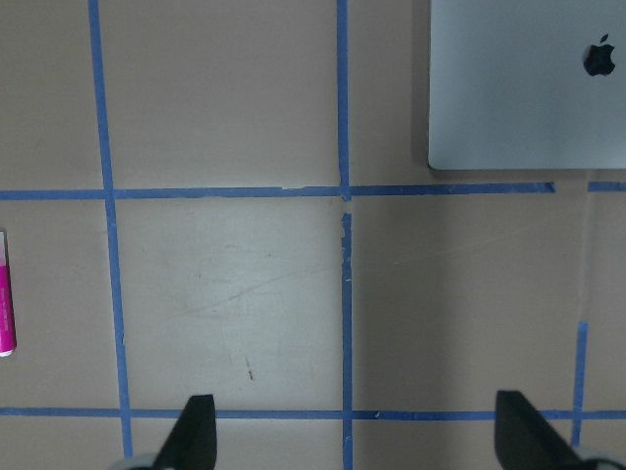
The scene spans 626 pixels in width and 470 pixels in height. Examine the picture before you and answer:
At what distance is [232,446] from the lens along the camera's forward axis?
0.51m

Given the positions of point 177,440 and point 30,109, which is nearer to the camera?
point 177,440

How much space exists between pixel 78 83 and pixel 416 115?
13.23 inches

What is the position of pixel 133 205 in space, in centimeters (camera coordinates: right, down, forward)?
(-18.5, -3.0, 47.3)

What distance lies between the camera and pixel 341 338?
0.48 metres

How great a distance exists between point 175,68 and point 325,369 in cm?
34.2

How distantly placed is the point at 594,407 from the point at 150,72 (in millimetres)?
572

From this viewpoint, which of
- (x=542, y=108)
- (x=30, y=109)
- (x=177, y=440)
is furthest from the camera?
(x=30, y=109)

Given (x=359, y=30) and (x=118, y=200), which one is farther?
(x=118, y=200)

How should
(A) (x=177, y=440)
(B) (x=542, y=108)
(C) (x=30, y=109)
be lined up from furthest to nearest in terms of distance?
1. (C) (x=30, y=109)
2. (B) (x=542, y=108)
3. (A) (x=177, y=440)

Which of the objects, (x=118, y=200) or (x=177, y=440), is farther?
(x=118, y=200)

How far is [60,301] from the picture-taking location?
1.615ft

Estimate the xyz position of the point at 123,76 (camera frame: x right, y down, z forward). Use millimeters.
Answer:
(-188, -156, 455)

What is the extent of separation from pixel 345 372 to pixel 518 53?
14.17 inches

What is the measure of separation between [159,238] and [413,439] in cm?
34.5

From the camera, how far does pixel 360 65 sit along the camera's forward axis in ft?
1.45

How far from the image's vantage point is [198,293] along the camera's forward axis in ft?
1.58

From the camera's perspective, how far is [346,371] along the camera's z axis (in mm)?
487

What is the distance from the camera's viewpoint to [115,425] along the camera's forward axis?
0.51m

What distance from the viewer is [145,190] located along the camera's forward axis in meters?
0.47

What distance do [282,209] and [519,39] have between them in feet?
0.91

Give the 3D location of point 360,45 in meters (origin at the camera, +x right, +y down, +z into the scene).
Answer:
(0.045, -0.182, 0.439)

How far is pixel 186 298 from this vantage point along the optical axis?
484mm
